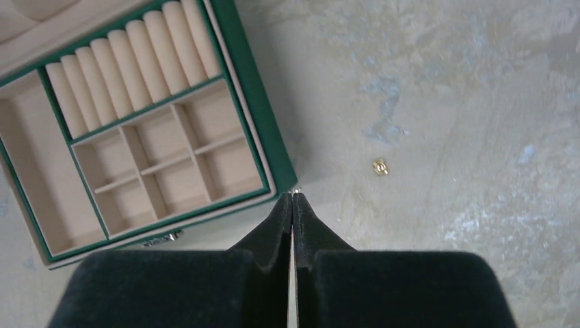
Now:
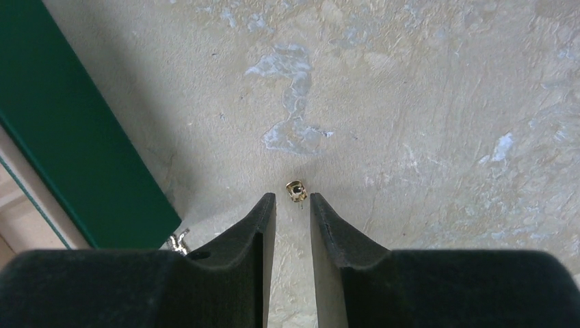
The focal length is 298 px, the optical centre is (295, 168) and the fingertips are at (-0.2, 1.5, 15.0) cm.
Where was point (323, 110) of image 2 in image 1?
[404, 117]
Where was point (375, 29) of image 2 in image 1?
[443, 70]
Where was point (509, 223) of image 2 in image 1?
[531, 210]
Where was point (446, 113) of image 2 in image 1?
[486, 127]
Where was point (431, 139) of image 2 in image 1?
[475, 142]
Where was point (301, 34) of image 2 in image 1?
[396, 69]
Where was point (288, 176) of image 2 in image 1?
[375, 157]
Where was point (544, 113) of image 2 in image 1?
[557, 133]
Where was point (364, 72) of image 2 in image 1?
[434, 96]
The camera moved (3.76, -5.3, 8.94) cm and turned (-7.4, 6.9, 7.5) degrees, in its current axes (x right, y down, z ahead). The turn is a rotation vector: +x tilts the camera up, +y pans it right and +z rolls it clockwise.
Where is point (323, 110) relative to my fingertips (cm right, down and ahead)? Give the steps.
Match in image 1: (404, 117)
Lens distortion: small
Corrected for the turn = (404, 117) rotated by (7.4, -6.9, -7.5) degrees = (358, 67)
Parallax in y = 67 - 110 = -43 px
Pixels from centre = 67 - 168 = -101 px
Depth = (focal length * move down - pixels from centre * move ahead) / parallax = (298 * (-5.3) - (-101) * 8.94) / (-43) = (-1579.4 - (-902.94)) / (-43) = -676.46 / (-43) = 15.7 cm
Right of the camera = (x - centre x) * depth / focal length = (323 - 295) * 15.7 / 298 = 1.5 cm
Down from the camera = (y - centre y) * depth / focal length = (110 - 168) * 15.7 / 298 = -3.1 cm
Offset = (right, down, depth) - fingertips = (1.5, -3.1, 15.7) - (-0.2, 1.5, 15.0) = (1.7, -4.6, 0.7) cm
Between the fingers? no
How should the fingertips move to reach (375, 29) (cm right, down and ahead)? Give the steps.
Match in image 1: (443, 70)
Lens distortion: small, but there's too little parallax to triangulate reliably
Estimated depth: about 14.5 cm
Right of the camera = (x - centre x) * depth / focal length = (375 - 295) * 14.5 / 298 = 3.9 cm
Down from the camera = (y - centre y) * depth / focal length = (29 - 168) * 14.5 / 298 = -6.8 cm
Offset = (right, down, depth) - fingertips = (3.9, -6.8, 14.5) - (-0.2, 1.5, 15.0) = (4.1, -8.3, -0.5) cm
Between the fingers? no
